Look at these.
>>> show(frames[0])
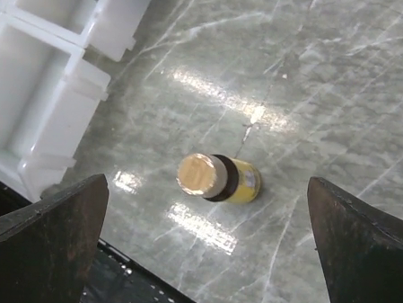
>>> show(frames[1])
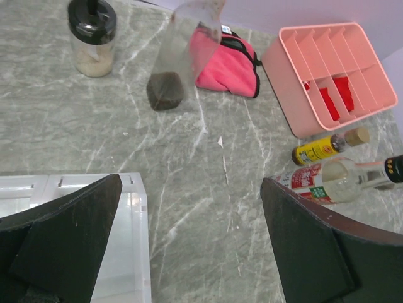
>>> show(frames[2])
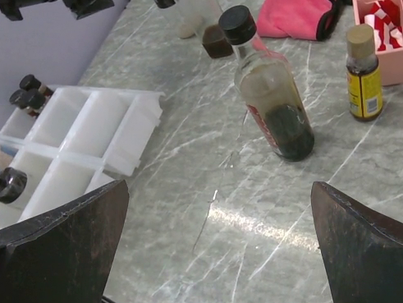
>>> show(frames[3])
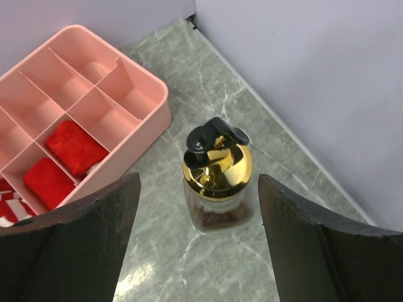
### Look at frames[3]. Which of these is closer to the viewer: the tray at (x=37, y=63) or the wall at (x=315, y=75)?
The wall is in front.

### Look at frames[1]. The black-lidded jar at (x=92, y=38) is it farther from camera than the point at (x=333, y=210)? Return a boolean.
False

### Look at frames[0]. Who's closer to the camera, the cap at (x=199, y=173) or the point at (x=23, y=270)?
The point at (x=23, y=270) sits closer.

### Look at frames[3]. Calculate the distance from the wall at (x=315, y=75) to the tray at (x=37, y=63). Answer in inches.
Around 17.0 inches.

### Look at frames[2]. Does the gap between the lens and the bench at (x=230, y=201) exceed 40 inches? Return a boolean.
False

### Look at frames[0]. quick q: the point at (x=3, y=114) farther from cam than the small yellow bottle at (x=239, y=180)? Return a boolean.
True

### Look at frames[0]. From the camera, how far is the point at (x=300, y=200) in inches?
The depth is 13.8 inches.

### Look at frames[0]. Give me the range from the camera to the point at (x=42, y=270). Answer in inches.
I'd say 3.9 inches.

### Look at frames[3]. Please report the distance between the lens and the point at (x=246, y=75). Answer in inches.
Depth: 19.0 inches.

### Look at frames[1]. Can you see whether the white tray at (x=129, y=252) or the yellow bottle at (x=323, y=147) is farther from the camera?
The yellow bottle is further.

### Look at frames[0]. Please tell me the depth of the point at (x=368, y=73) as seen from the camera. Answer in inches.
13.6 inches, roughly.

